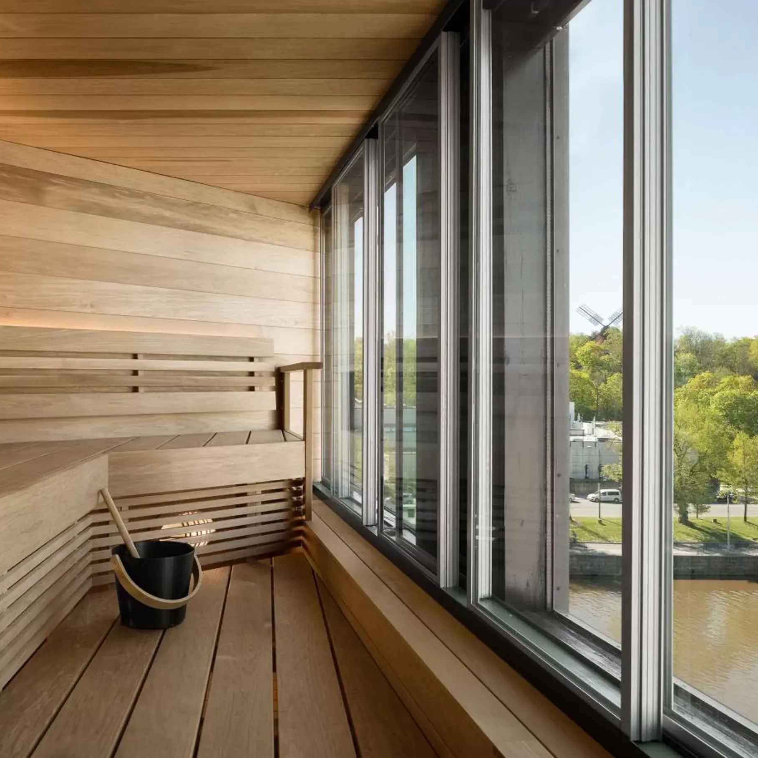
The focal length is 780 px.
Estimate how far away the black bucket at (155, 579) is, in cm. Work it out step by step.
Edge pixels: (155, 539), (155, 629)
Actual size ≈ 27.3 cm
Size in pixels = 629 - 539 = 90 px
Distance = focal length * actual size / size in pixels = 780 * 27.3 / 90 = 236.6 cm
